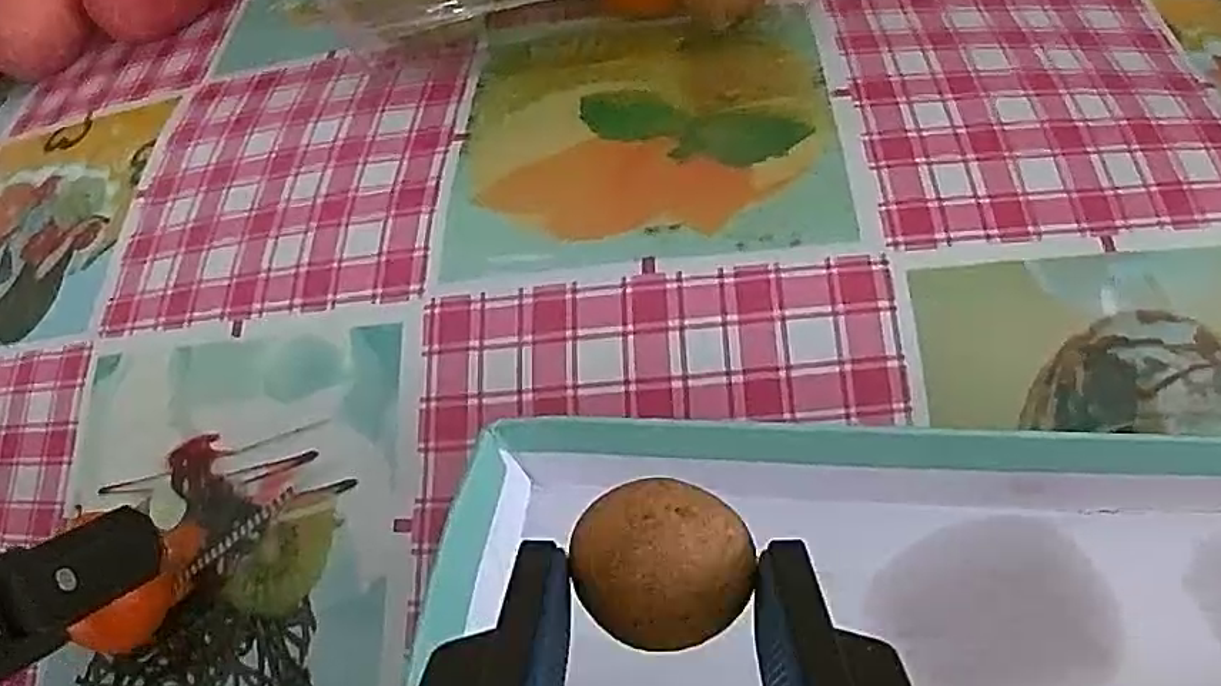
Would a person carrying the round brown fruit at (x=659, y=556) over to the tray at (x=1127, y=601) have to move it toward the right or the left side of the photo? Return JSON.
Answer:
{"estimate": "right"}
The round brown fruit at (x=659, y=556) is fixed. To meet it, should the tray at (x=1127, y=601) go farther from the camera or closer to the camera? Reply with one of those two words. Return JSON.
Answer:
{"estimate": "closer"}
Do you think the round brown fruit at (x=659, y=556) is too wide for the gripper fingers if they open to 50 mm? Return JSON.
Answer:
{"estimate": false}
